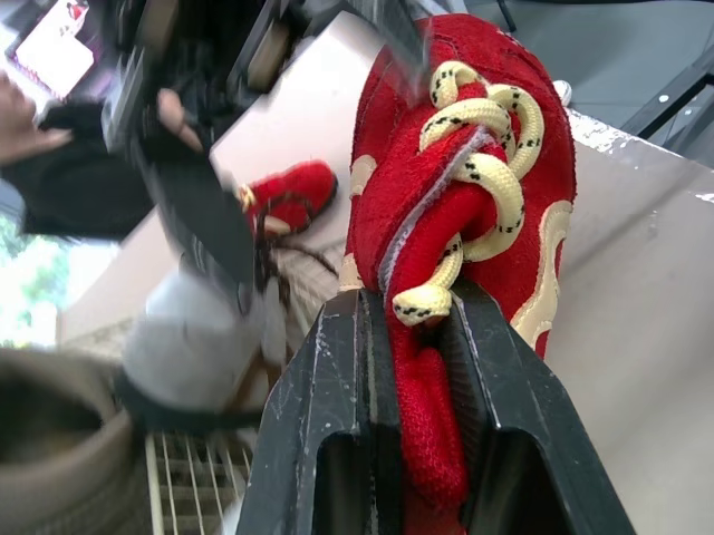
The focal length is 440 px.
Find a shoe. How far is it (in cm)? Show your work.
Location: (310, 181)
Edge pixels: (282, 174), (302, 229)
Span in the image = √((302 - 282)² + (229 - 174)²) = 59 px
True span ≈ 5.7 cm
Depth = focal length · true span / span in the image = 440 · 5.7 / 59 = 42.5 cm
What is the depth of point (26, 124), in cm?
91.1
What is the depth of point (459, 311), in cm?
7.0
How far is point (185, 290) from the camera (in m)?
0.151
